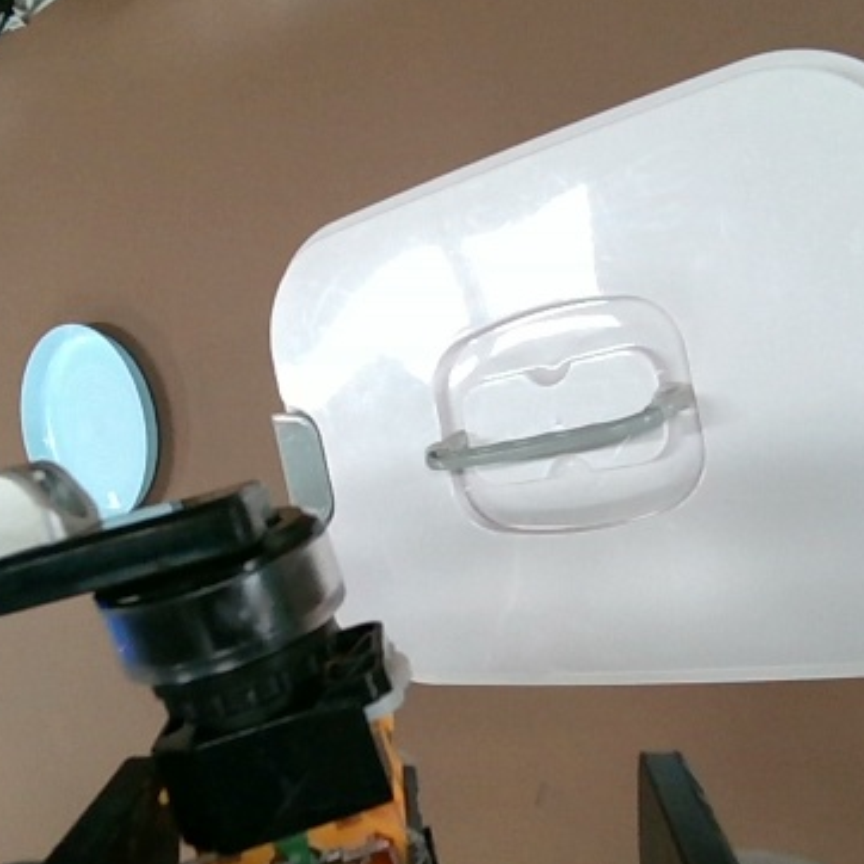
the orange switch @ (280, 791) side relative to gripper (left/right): left
